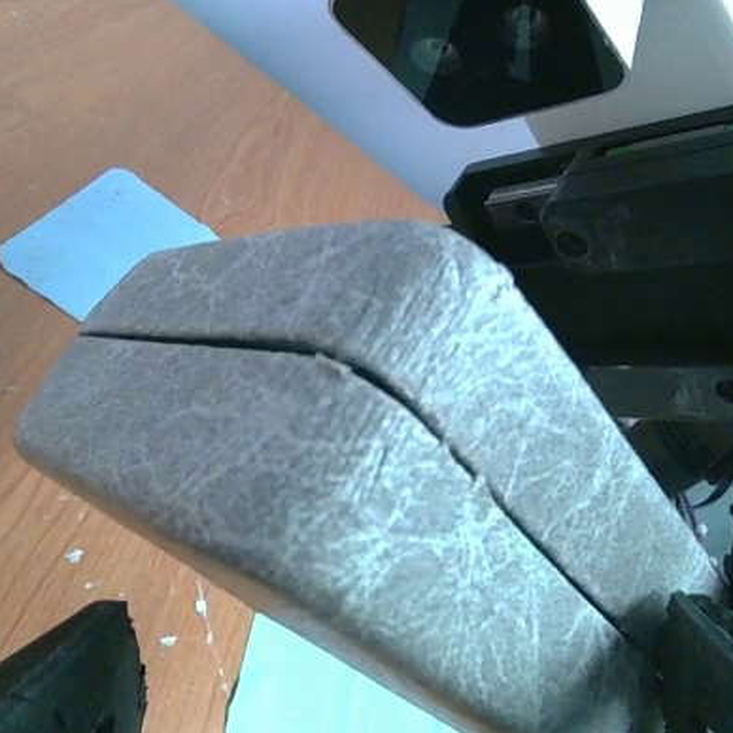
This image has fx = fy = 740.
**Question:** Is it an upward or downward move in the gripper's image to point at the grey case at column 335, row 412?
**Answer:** up

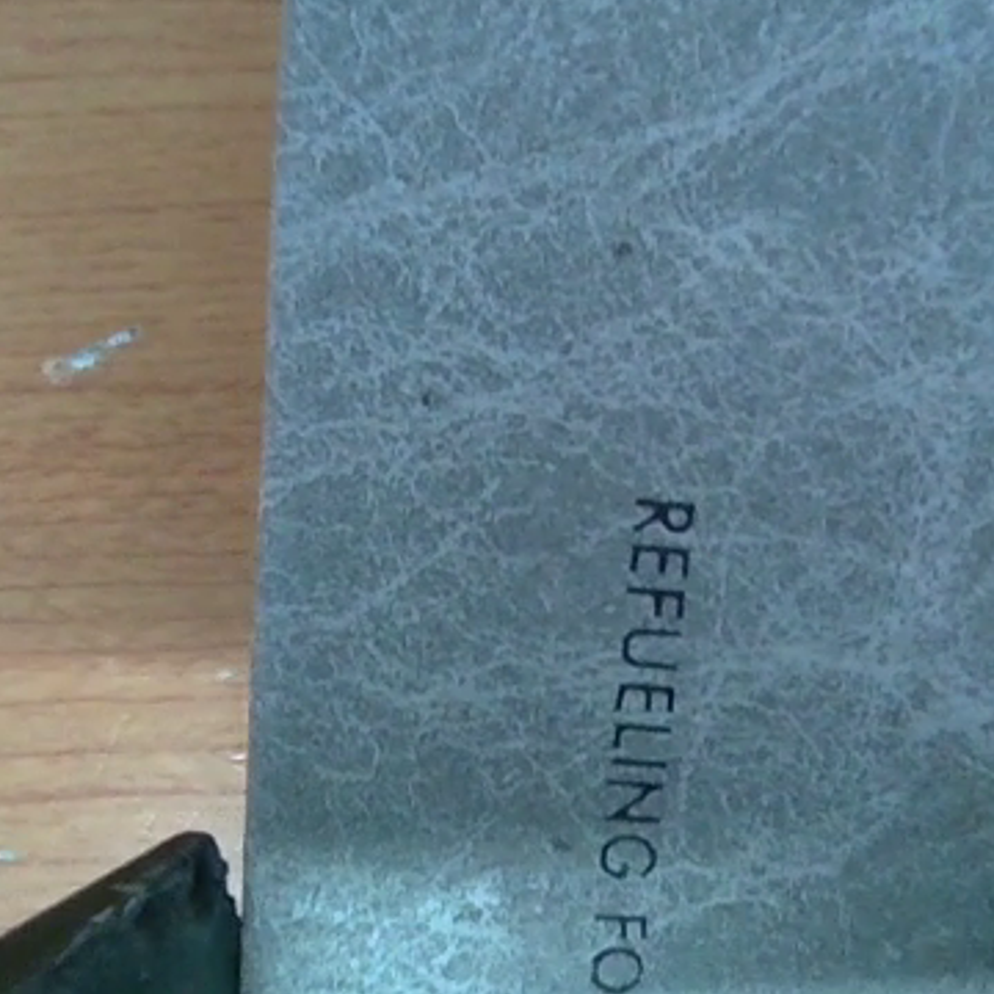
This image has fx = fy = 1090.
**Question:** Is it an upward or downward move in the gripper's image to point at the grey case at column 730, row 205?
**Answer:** up

